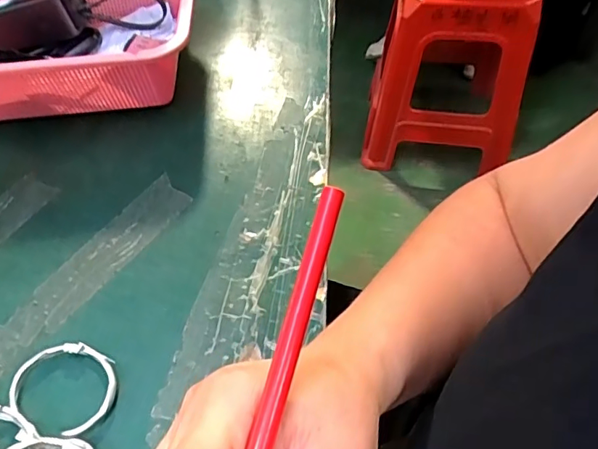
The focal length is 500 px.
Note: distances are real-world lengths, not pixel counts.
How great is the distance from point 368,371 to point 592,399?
0.08 metres

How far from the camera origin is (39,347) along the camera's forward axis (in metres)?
0.34

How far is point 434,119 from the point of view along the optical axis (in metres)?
1.29

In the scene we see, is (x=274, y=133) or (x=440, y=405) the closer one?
(x=440, y=405)

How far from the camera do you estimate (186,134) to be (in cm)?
46.5

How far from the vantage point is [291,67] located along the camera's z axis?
1.710 feet

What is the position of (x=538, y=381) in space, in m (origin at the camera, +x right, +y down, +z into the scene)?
(0.087, 0.057, 0.193)

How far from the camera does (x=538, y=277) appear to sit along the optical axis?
0.24m

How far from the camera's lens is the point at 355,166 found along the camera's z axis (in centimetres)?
142.0

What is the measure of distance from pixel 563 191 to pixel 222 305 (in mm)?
222

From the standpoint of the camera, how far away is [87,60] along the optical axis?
1.311 ft

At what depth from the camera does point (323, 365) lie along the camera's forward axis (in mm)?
207

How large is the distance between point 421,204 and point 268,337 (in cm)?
110.1

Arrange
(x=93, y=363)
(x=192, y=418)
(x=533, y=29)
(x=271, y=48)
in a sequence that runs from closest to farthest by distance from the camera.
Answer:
(x=192, y=418) < (x=93, y=363) < (x=271, y=48) < (x=533, y=29)

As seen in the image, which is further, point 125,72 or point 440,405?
point 125,72

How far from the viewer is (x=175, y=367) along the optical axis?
33.0 cm

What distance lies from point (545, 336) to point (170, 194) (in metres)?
0.31

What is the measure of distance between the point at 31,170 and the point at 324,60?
309 millimetres

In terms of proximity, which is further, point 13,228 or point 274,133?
point 274,133

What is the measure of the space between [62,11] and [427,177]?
109.3 centimetres

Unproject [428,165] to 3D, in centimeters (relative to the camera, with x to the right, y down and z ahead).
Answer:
(34.9, -16.1, 139.1)

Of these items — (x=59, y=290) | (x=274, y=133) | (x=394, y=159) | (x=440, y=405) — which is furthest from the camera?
(x=394, y=159)

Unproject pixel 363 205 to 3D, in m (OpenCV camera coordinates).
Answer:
(0.168, -0.051, 1.344)
